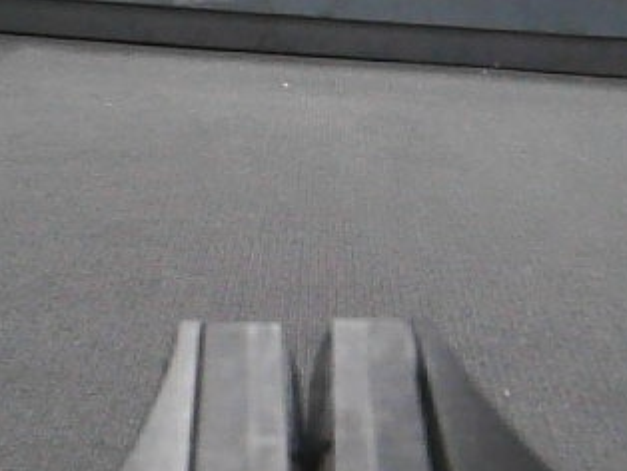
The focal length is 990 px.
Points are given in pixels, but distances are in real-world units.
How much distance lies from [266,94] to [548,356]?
1.381 feet

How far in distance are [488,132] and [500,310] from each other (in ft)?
0.948

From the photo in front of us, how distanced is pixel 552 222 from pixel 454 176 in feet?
0.275

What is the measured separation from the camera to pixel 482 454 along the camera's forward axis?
0.091 m

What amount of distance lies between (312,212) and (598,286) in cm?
16.9

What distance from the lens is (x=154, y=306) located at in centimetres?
48.4

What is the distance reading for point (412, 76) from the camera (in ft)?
2.962

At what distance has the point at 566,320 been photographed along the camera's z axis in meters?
0.500

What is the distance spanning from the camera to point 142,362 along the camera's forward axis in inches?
17.21

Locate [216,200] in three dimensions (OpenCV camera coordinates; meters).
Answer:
(-0.060, -0.022, 0.609)

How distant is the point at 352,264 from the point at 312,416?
1.457 feet

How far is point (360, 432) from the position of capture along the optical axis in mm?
93

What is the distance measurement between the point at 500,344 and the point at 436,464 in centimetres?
39.2

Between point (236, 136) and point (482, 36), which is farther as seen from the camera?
point (482, 36)

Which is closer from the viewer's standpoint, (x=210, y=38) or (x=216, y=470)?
(x=216, y=470)

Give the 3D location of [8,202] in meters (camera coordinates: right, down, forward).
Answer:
(-0.180, -0.020, 0.585)

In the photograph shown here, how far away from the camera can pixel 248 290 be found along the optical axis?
0.505 metres

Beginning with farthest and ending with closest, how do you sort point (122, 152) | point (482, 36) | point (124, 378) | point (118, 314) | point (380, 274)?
point (482, 36)
point (122, 152)
point (380, 274)
point (118, 314)
point (124, 378)

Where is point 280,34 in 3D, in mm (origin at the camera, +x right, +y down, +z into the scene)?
(-32, -194, 942)

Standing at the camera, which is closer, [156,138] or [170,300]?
[170,300]

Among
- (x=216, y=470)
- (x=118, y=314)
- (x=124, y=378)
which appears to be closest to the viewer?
(x=216, y=470)

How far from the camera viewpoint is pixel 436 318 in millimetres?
493

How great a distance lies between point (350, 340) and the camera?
10.7cm
